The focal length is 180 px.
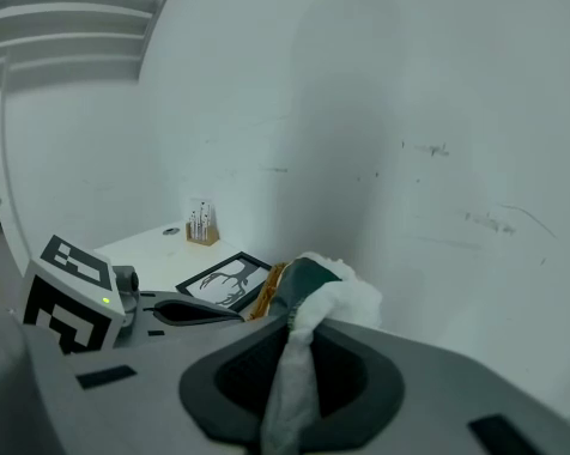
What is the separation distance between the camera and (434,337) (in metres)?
0.244

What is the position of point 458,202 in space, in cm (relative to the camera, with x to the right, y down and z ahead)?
(23.7, -3.4, 18.6)

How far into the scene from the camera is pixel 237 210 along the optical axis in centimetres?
47.7

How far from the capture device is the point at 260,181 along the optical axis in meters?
0.397

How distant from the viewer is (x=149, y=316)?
12.7 cm

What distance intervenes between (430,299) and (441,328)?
7.1 cm

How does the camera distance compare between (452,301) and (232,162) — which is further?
(232,162)

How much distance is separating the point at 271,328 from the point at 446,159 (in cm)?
28.2

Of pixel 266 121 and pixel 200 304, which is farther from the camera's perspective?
pixel 266 121

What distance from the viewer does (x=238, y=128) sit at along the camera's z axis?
390 mm

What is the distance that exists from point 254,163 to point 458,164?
37.5 cm

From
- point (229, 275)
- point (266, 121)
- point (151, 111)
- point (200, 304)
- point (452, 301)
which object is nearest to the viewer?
point (200, 304)

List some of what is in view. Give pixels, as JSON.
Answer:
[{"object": "white tissue", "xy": [346, 303]}]

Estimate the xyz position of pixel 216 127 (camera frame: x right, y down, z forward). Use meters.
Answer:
(-0.188, -0.268, 0.438)

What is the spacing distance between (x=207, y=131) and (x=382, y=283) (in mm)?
575

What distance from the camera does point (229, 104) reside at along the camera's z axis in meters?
0.387

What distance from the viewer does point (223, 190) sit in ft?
1.616

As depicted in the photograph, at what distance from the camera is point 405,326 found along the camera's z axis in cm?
27.7
